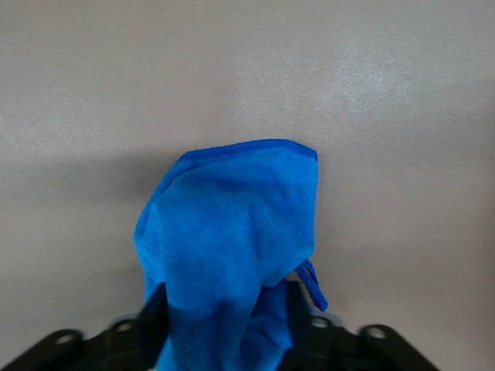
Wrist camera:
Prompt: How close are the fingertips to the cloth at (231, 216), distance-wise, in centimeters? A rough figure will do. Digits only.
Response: 6

